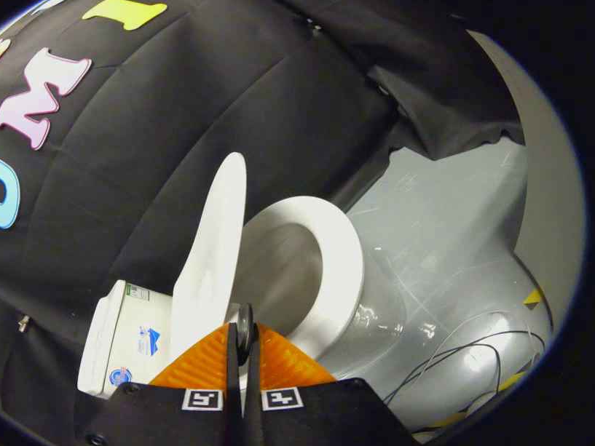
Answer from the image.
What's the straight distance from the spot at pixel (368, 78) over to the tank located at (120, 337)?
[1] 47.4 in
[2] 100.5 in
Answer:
1
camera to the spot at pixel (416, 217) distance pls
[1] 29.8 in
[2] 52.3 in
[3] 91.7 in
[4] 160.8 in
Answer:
1
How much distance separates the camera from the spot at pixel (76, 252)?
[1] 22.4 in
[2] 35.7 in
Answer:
1
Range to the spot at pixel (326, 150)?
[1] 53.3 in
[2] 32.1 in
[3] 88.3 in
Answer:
2
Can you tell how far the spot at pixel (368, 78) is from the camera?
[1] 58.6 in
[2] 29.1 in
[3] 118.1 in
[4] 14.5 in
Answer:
2
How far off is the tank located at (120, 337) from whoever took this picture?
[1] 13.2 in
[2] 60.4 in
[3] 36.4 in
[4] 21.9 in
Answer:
1
